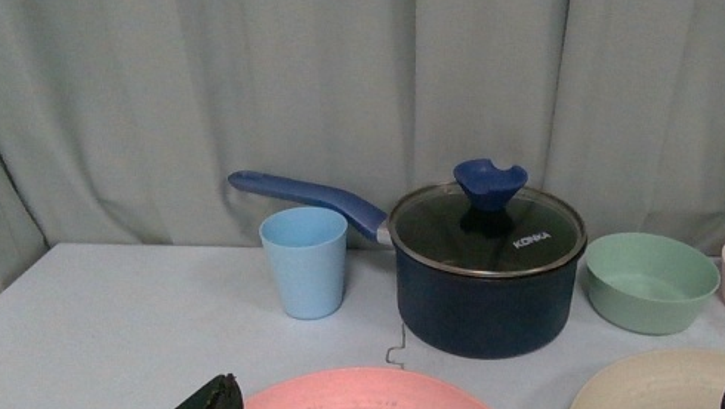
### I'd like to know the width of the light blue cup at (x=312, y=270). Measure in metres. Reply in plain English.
A gripper closing on the light blue cup at (x=312, y=270) needs an opening of about 0.064 m.

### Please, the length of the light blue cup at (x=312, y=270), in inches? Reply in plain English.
Along its longest axis, the light blue cup at (x=312, y=270) measures 4.0 in.

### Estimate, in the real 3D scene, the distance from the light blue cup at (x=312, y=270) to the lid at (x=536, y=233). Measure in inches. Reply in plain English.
As the crow flies, the light blue cup at (x=312, y=270) to the lid at (x=536, y=233) is 7.6 in.

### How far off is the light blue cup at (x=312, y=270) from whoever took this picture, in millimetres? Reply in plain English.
The range from the camera to the light blue cup at (x=312, y=270) is 511 mm.

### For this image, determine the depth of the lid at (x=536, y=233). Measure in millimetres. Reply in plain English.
The lid at (x=536, y=233) has a depth from the camera of 492 mm.

